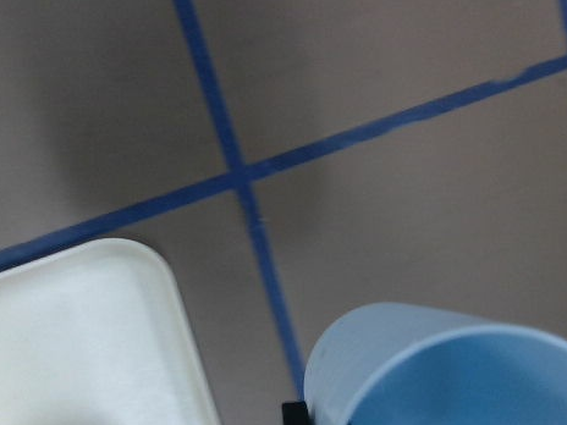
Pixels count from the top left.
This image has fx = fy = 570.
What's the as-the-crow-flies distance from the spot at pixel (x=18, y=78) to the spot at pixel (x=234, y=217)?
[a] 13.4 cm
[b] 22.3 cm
a
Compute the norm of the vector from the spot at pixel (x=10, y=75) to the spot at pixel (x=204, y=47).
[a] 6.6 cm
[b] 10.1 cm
b
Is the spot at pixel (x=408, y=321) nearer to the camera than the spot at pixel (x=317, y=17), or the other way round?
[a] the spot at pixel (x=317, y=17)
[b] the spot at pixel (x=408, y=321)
b
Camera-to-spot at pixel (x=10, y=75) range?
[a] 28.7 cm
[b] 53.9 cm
a
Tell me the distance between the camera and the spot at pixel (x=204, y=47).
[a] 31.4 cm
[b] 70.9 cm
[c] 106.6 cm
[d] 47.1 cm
a
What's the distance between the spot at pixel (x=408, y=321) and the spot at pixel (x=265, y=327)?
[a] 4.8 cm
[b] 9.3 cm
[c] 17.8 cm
c
